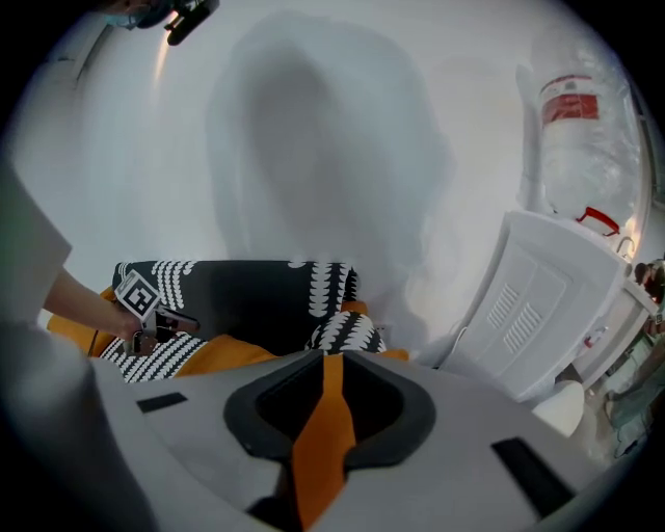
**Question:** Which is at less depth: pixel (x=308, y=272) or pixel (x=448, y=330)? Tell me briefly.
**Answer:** Going with pixel (x=308, y=272).

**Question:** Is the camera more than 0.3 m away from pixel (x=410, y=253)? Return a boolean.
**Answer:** True

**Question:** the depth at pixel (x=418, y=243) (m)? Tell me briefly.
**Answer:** I'd say 0.356 m.

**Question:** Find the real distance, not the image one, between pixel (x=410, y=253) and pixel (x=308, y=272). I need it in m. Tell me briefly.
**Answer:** About 0.260 m apart.

